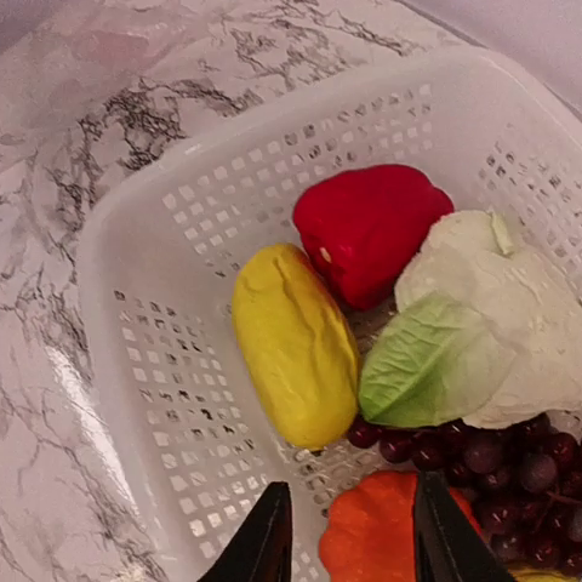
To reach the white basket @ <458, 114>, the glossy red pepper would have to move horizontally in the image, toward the right.
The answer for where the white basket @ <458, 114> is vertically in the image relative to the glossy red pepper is up.
